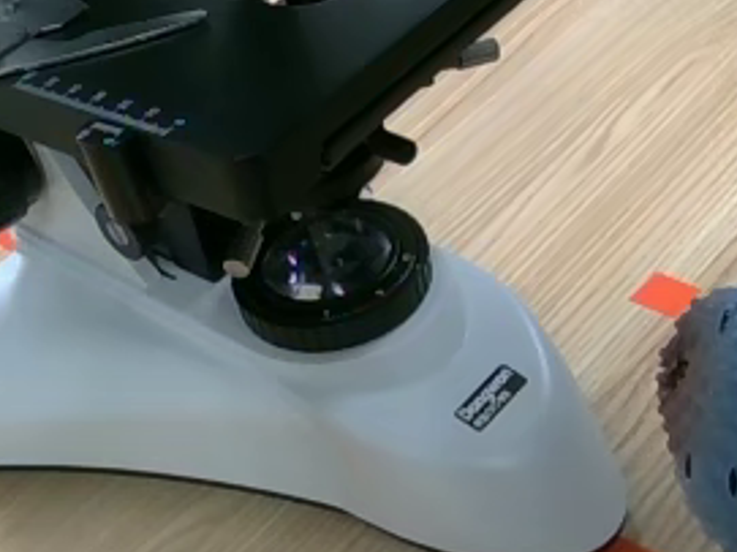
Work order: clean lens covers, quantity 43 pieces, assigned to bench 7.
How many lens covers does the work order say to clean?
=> The work order says to clean 43 pieces.
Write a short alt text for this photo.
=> Close-up of a microscope's base and stage
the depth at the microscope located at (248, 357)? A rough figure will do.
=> 34 centimetres.
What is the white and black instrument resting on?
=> A light wood-grain surface
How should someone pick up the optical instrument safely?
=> Use both hands and avoid touching the lenses
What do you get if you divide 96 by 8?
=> Dividing 96 by 8 gives 12.
